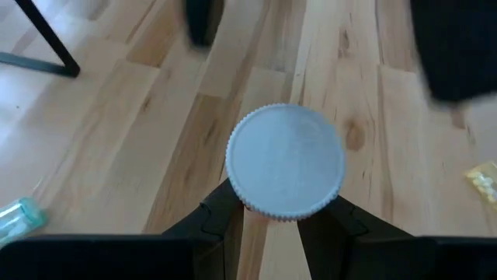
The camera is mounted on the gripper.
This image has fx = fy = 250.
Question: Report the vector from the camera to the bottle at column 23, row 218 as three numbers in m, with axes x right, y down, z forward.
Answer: (-0.146, 0.049, 0.160)

